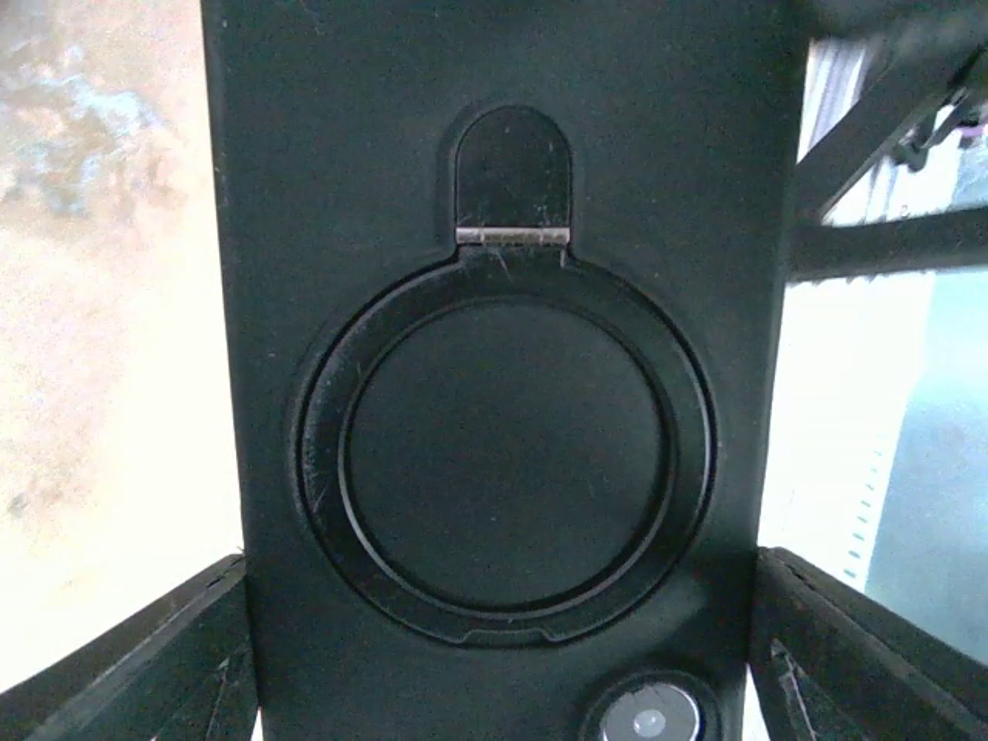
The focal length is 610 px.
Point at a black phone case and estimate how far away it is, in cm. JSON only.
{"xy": [510, 138], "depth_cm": 7.3}
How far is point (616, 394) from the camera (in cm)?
8.1
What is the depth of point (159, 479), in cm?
18.1
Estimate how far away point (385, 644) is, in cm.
8.6
